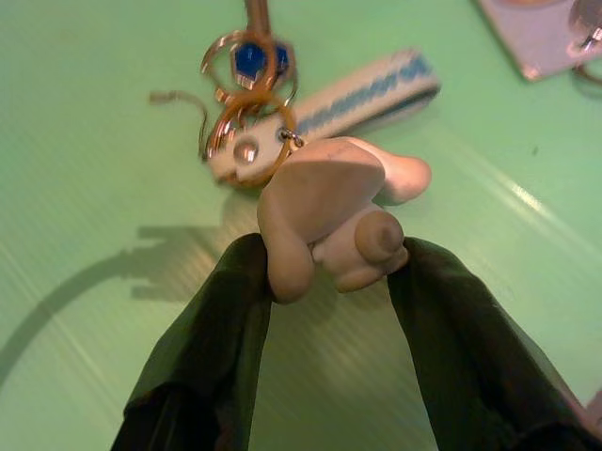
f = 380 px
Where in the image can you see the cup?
I don't see the cup anywhere in the frame.
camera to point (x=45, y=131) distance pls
It's 14.0cm away.
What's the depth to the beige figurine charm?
Its depth is about 8.9cm.
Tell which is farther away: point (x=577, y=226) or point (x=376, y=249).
My answer is point (x=577, y=226).
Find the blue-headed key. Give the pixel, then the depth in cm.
(x=252, y=58), 12.2cm
